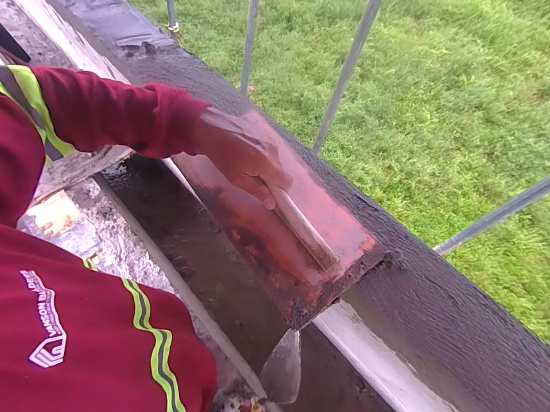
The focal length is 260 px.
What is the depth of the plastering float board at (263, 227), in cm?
37.4
